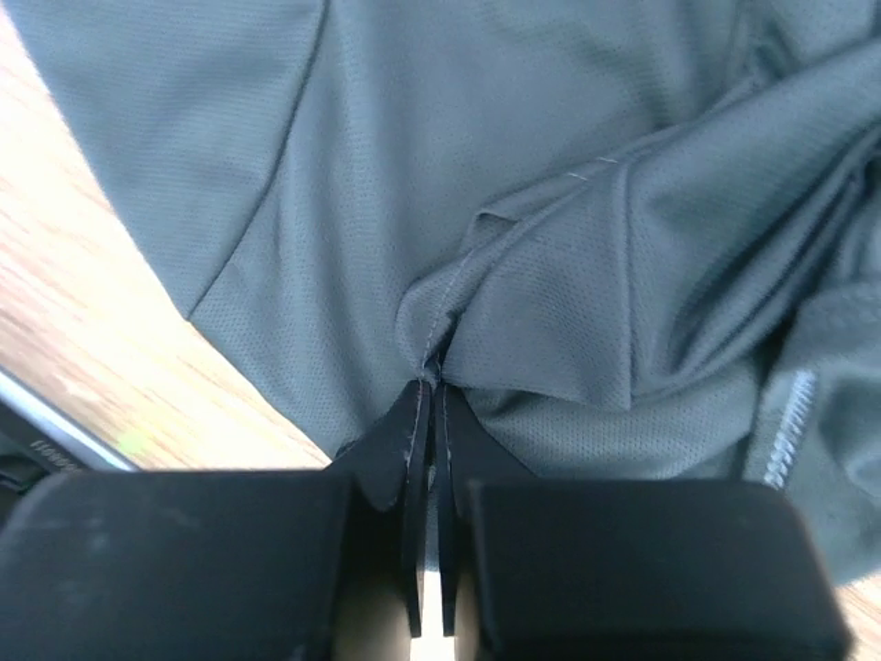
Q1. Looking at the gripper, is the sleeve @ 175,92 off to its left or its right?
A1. left

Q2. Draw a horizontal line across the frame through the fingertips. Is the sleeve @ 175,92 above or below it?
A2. above

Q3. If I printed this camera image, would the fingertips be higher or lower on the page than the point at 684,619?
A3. higher

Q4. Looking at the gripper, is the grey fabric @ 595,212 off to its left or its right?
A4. right

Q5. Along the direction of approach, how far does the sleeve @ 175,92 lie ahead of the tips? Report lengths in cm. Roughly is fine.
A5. roughly 5 centimeters

